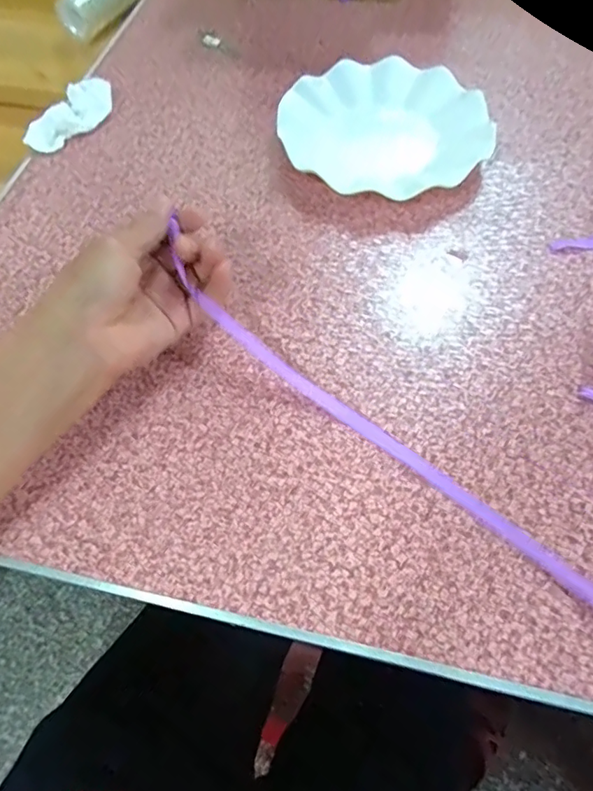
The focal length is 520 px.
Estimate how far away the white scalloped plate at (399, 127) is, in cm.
47.1
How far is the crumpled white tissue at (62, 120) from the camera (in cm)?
49.3
